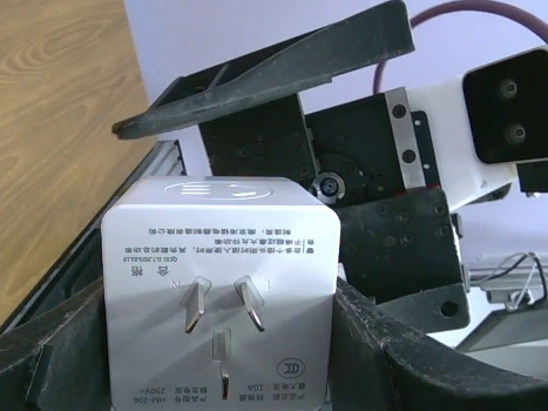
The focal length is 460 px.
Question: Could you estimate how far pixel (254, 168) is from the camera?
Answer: 21.9 cm

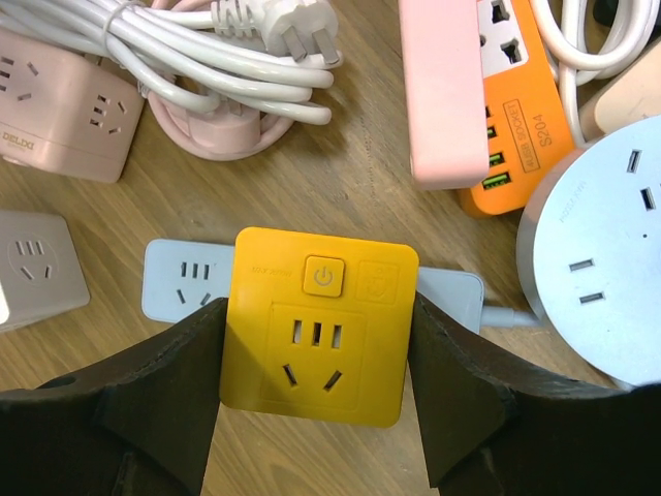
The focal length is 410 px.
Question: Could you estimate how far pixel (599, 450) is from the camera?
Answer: 4.4 cm

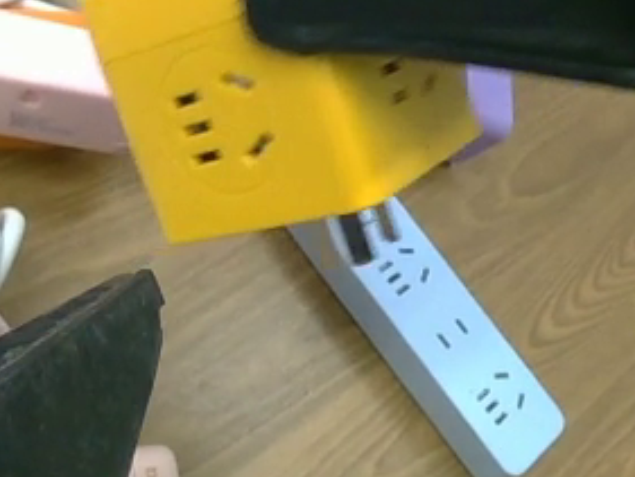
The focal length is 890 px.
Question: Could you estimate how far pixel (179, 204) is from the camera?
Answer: 19.1 cm

